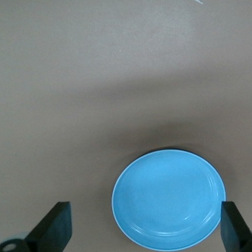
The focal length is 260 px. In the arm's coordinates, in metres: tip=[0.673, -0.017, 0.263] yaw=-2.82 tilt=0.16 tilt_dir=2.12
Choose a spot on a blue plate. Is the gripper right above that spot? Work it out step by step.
Blue plate: pixel (168, 198)
Where the gripper would land: (150, 109)
Error right in the image ≈ 0.028 m
Error up in the image ≈ -0.164 m
Image right, in the arm's axes = (cos(yaw), sin(yaw)) = (cos(-2.82), sin(-2.82)) = (-0.949, -0.316)
Image up, in the arm's axes = (-sin(yaw), cos(yaw)) = (0.316, -0.949)
Move = error right × image right + error up × image up = 0.028 × (-0.949, -0.316) + (-0.164) × (0.316, -0.949) = (-0.078, 0.147) m
Target = tip + move = (0.673, -0.017) + (-0.078, 0.147) = (0.595, 0.130) m
Length of the move = √((-0.078)² + 0.147²) = 0.166 m
Lined up (within 0.02 m)? 0.166 ≥ 0.02, so no
